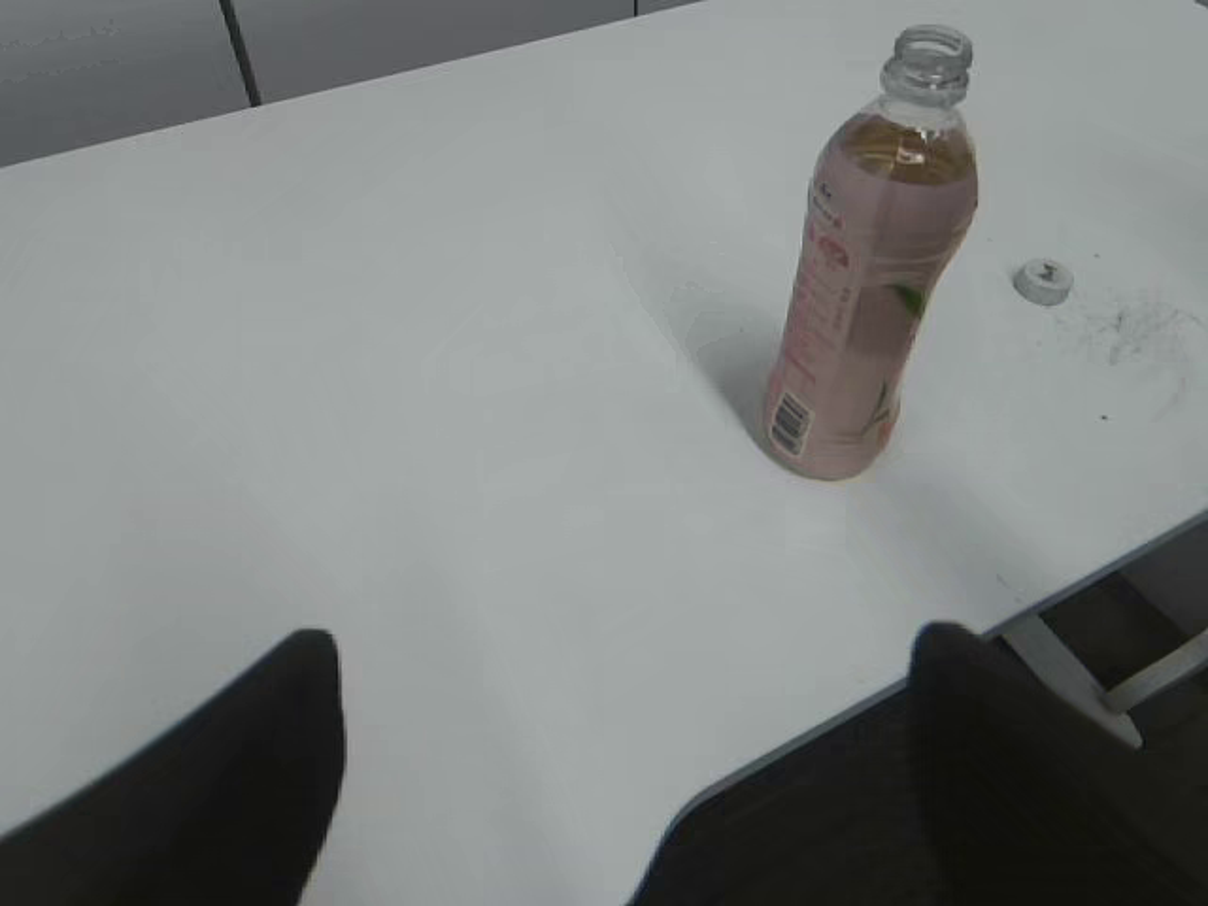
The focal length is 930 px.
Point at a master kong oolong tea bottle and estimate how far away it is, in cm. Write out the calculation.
Location: (859, 301)
Edges: (804, 225), (940, 276)
Apparent size = √((940 - 804)² + (276 - 225)²) = 145 px
True size ≈ 5.6 cm
Depth = focal length · true size / apparent size = 930 · 5.6 / 145 = 35.9 cm
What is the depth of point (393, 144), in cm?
66.9
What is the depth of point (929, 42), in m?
0.319
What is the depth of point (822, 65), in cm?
74.5
